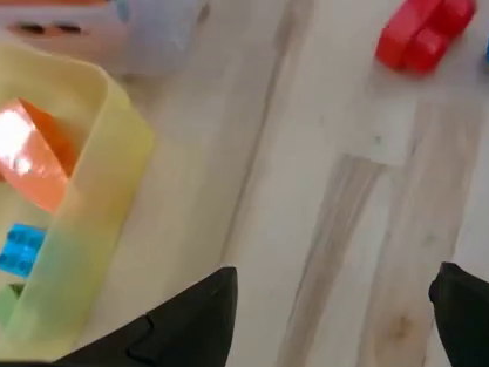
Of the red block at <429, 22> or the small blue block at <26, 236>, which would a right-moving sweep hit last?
The red block
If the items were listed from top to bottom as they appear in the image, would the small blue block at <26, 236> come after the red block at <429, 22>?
Yes
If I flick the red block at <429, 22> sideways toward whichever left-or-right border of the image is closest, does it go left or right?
Right
